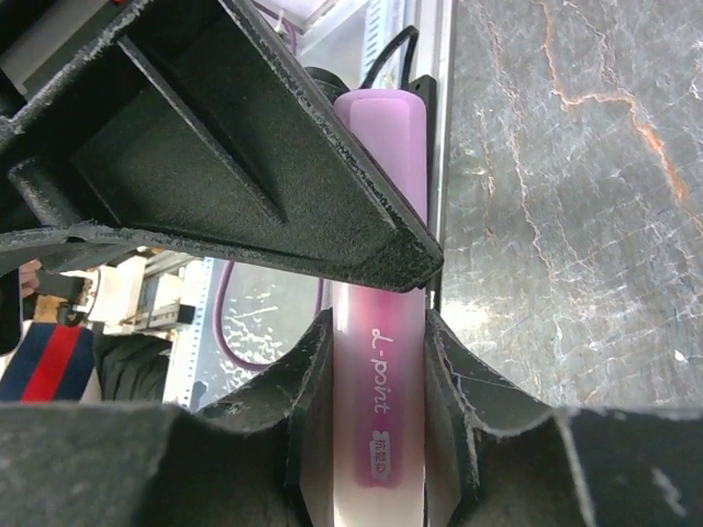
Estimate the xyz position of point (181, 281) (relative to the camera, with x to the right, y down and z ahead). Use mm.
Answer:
(-282, 30, 816)

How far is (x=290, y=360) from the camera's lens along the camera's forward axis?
0.334 feet

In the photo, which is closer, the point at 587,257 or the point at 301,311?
the point at 587,257

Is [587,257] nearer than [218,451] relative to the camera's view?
No

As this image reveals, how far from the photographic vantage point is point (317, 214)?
4.15 inches

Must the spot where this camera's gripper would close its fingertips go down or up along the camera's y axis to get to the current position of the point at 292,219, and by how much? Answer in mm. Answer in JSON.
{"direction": "up", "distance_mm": 27}

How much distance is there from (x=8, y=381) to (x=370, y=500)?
1.031m

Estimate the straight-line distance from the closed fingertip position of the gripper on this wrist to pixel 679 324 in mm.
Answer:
170

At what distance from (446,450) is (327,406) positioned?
3.3cm

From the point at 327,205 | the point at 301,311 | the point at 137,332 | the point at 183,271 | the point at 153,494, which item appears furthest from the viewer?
the point at 137,332

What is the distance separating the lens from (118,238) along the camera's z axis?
0.108 meters

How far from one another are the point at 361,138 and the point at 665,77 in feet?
0.756

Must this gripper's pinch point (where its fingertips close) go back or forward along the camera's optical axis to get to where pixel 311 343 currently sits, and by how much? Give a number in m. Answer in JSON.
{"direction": "back", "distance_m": 0.037}

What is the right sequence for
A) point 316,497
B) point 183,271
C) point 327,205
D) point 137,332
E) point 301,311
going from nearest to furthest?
point 316,497 → point 327,205 → point 301,311 → point 183,271 → point 137,332

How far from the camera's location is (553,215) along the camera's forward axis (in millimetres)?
292

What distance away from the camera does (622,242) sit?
25.4 centimetres

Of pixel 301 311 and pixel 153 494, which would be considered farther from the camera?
pixel 301 311

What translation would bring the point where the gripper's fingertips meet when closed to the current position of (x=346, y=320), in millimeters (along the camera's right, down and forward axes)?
(-11, -3, -32)

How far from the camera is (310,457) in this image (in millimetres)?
76

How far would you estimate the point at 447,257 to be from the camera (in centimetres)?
35.8

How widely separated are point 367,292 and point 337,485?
4.7cm

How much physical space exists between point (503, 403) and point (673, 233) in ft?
0.710

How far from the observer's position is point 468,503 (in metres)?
0.061

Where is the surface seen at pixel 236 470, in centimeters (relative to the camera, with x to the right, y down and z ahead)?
(-1.2, 2.1, 4.9)

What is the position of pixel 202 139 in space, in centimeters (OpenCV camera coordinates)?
(-3.2, -2.6, 10.4)

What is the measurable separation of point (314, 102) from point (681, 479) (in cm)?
9.2

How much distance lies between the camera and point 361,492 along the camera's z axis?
0.373ft
